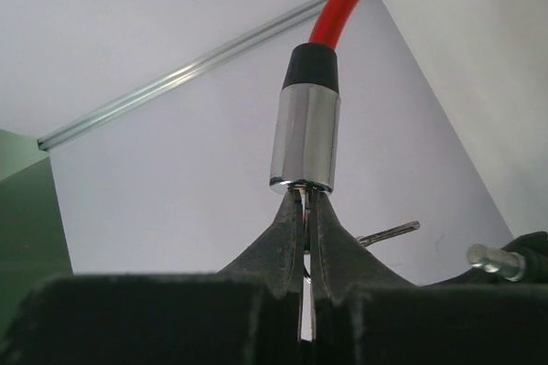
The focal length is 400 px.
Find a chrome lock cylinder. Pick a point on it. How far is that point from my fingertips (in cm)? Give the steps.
Where the fingertips would meet: pixel (308, 196), depth ~ 14.9 cm
Chrome lock cylinder: pixel (306, 138), depth ~ 14.1 cm
Forward = object depth - fingertip depth = 14.1 - 14.9 = -0.8 cm
Right of the fingertips ~ -0.1 cm
Down from the fingertips ~ -2.2 cm
Total distance = sqrt(forward**2 + right**2 + down**2) = sqrt((-0.8)**2 + (-0.1)**2 + (-2.2)**2) = 2.3 cm
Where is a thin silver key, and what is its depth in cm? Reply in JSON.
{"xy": [304, 199], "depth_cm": 13.1}
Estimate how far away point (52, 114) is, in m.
0.954
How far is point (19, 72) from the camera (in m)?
0.798
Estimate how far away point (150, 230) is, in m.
0.932
